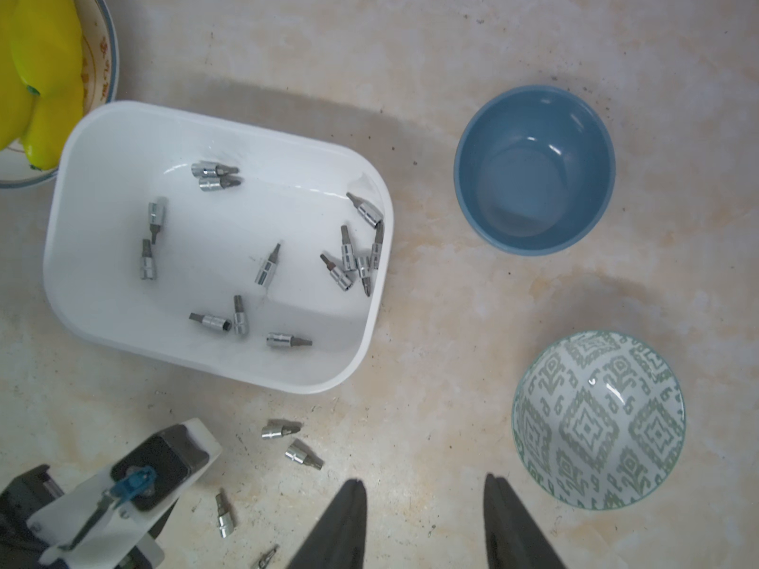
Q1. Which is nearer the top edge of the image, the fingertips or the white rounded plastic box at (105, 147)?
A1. the white rounded plastic box at (105, 147)

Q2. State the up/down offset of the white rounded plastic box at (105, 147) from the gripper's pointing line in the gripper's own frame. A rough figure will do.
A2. up by 8 cm

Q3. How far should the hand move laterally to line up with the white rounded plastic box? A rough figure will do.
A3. left by 24 cm

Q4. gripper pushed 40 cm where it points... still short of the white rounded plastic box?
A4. no

